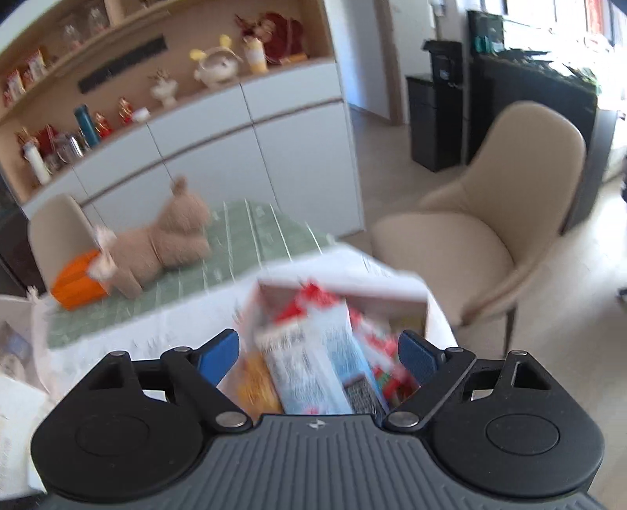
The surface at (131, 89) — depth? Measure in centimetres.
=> around 101.0 centimetres
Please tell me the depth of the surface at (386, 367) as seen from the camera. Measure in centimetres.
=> around 27.1 centimetres
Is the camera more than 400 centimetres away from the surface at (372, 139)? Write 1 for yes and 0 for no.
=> 0
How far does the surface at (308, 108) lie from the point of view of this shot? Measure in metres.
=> around 1.156 metres
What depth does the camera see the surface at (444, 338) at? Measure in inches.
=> around 12.6 inches
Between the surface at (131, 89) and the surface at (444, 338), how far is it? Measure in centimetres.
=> around 155.4 centimetres
